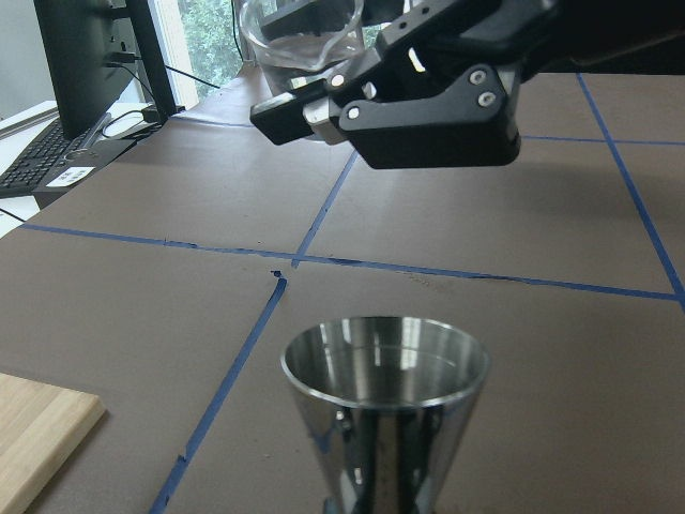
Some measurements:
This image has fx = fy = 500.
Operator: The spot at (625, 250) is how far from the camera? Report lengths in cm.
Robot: 55.9 centimeters
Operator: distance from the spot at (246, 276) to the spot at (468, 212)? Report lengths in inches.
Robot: 11.7 inches
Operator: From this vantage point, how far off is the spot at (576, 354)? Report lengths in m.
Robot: 0.436 meters
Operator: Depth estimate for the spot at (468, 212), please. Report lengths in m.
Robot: 0.647 meters
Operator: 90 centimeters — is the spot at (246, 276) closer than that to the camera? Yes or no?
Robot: yes
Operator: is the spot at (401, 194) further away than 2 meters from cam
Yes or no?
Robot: no
